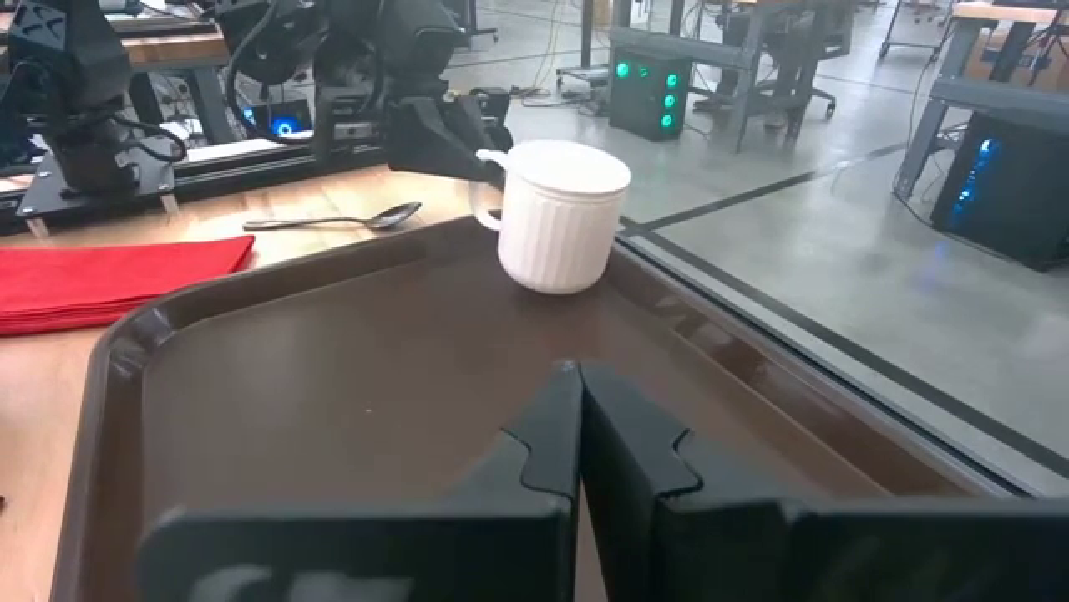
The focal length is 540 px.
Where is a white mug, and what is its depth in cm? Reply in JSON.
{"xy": [565, 183], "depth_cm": 35.9}
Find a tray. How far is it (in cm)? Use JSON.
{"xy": [313, 383], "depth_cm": 33.0}
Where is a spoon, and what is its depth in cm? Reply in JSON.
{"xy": [403, 211], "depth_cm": 52.1}
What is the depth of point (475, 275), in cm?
43.7
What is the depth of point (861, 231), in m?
2.442
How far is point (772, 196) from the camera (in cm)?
275.1
